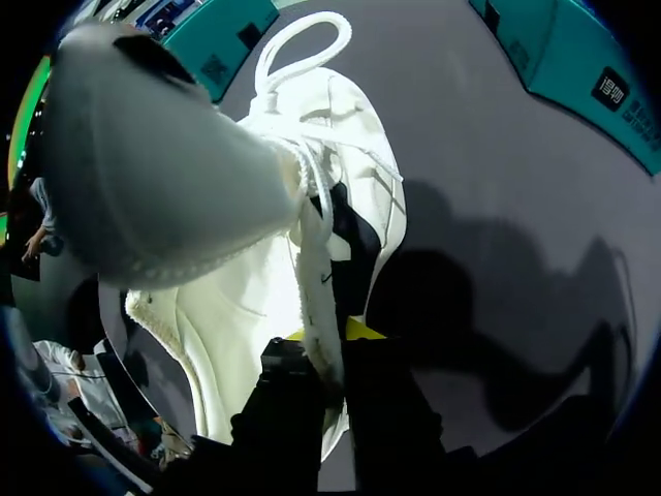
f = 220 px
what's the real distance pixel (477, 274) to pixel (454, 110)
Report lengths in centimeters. about 13.6 centimeters
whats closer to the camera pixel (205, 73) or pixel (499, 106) pixel (499, 106)
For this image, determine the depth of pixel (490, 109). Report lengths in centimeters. about 13.4 centimeters
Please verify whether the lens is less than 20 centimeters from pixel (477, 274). yes
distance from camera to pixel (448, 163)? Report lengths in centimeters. about 14.2 centimeters
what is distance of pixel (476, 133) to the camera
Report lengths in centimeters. about 13.6 centimeters
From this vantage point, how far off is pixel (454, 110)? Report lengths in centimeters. about 14.4 centimeters
